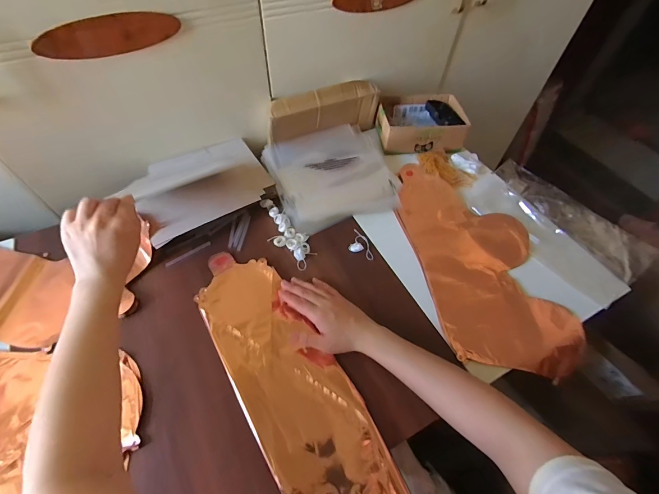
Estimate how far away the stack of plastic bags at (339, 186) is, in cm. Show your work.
Edge pixels: (283, 210), (396, 177)
True size ≈ 24.4 cm
Size in the image = √((396 - 283)² + (210 - 177)²) = 118 px
Focal length ≈ 320 px
Distance from the camera = focal length · true size / size in the image = 320 · 24.4 / 118 = 66.2 cm
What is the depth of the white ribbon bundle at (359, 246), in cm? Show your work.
Edge pixels: (348, 246), (374, 257)
True size ≈ 5.1 cm
Size in the image = √((374 - 348)² + (257 - 246)²) = 28 px
Distance from the camera = focal length · true size / size in the image = 320 · 5.1 / 28 = 58.3 cm
